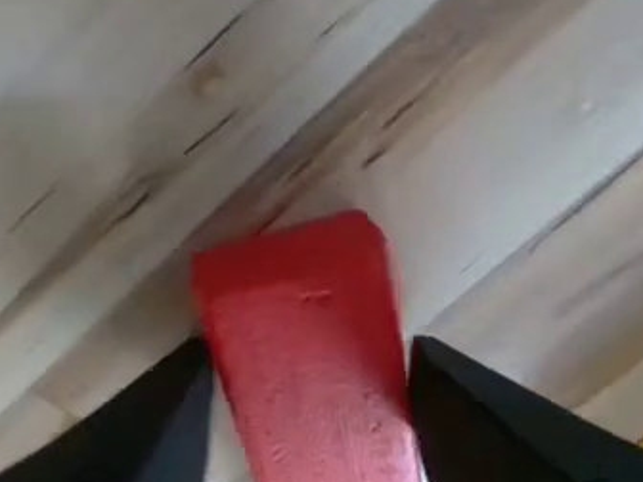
Q: Please report the distance between the lens and the red block located at 301,352. Round it.
A: 9 cm.
Q: Who's farther from the camera here, the spot at 64,10 or the spot at 427,173?
A: The spot at 427,173.
Q: does the spot at 402,6 exceed 12 cm in distance from the camera
Write 1 for yes and 0 for no.
A: 0
Q: Not the pixel distance, the real one: how far is the spot at 201,197 from the red block located at 301,352? Round it.
A: 3 cm.
Q: how far away is the spot at 87,192 from the spot at 515,190
Round it.
A: 7 cm.
Q: What is the distance between the camera and the spot at 431,479? Round it.
A: 10 cm.
Q: depth from camera for the spot at 201,197
Round it.
A: 9 cm.
